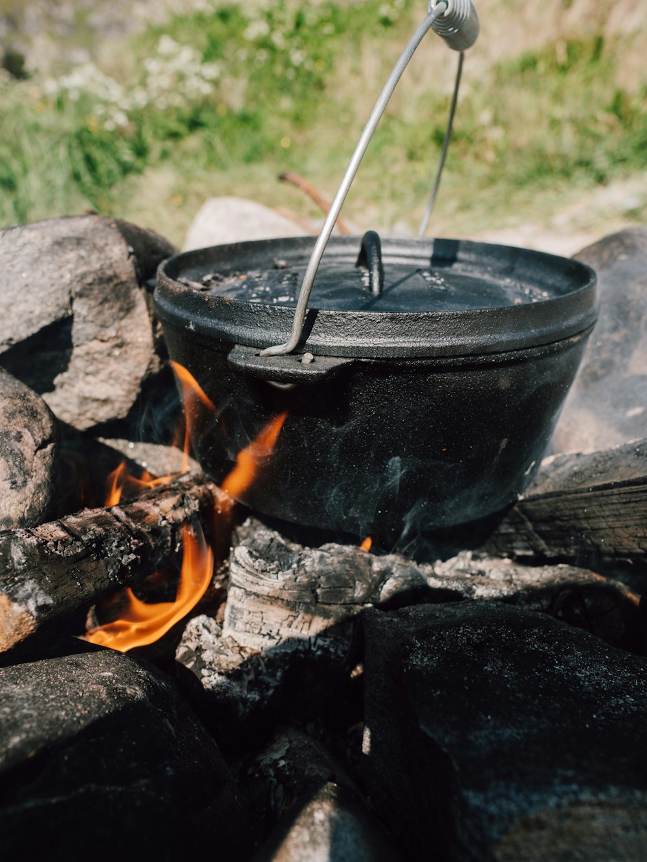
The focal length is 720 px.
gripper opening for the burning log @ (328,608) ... 4 in
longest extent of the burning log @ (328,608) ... 11 in
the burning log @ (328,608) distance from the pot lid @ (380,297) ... 8 in
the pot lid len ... 11 in
